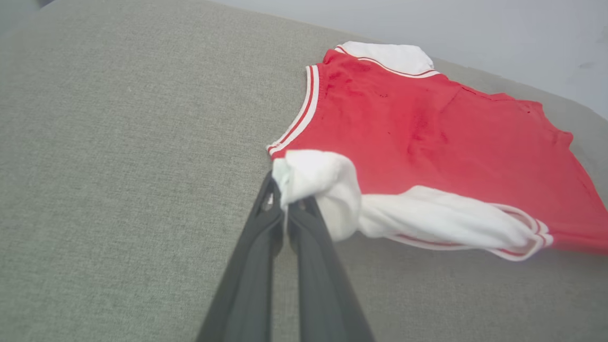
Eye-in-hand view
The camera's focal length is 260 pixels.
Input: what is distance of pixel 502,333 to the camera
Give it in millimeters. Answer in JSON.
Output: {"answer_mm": 228}
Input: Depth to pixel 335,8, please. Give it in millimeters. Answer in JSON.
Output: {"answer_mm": 599}
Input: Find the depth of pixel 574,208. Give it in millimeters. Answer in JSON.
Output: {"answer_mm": 307}
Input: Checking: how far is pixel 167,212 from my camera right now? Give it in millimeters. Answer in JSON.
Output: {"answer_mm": 203}
